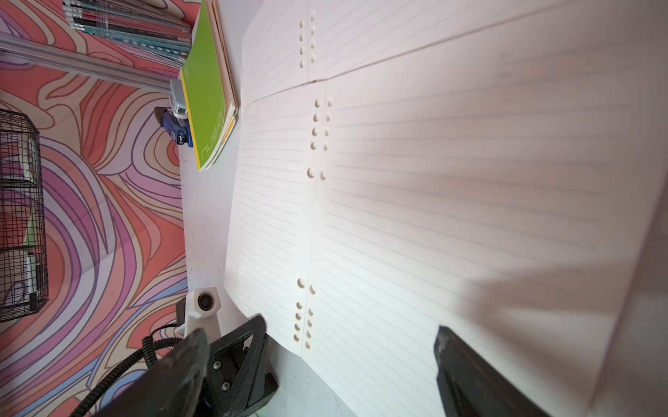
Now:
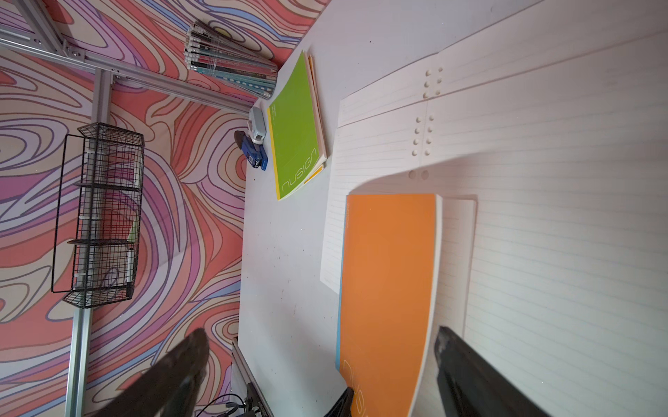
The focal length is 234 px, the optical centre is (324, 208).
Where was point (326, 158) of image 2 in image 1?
[235, 109]
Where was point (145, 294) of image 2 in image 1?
[69, 307]
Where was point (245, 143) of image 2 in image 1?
[167, 119]
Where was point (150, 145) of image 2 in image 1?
[49, 133]
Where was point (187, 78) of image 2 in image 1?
[87, 50]
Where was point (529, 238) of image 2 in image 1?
[408, 116]
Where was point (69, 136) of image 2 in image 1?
out of view
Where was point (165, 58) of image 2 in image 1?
[52, 25]
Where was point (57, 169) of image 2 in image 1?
out of view
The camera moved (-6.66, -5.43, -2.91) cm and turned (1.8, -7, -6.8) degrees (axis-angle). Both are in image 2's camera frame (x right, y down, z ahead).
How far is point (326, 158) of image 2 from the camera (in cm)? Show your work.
Match in image 1: (235, 109)
Lens distortion: small
Corrected for the turn = (235, 109) rotated by (-1.8, 7, 6.8) degrees = (278, 113)
Parallax in x = 278 - 326 = -48 px
Pixels from centre = 278 - 324 = -46 px
Depth = (focal length × move right - pixels from centre × move ahead) / parallax = (234 × (-6.66) - (-46) × (-2.91)) / (-48) = (-1558.44 - 133.86) / (-48) = -1692.3 / (-48) = 35.3 cm
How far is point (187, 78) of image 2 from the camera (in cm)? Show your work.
Match in image 1: (87, 50)
Lens distortion: small, but non-square pixels can throw off triangulation
Depth by eye ≈ 68.8 cm
